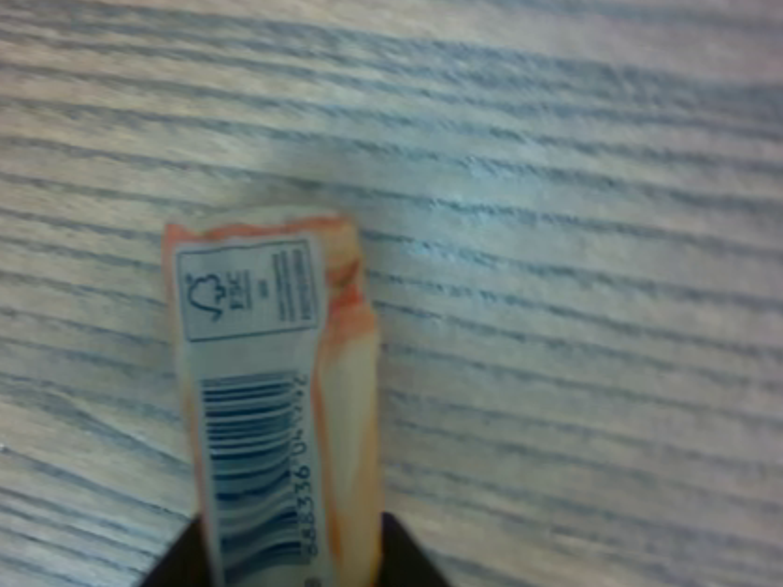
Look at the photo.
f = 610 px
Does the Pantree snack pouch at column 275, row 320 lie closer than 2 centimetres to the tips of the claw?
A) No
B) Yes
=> A
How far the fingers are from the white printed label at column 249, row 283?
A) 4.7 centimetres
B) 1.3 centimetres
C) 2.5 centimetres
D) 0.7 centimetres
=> A
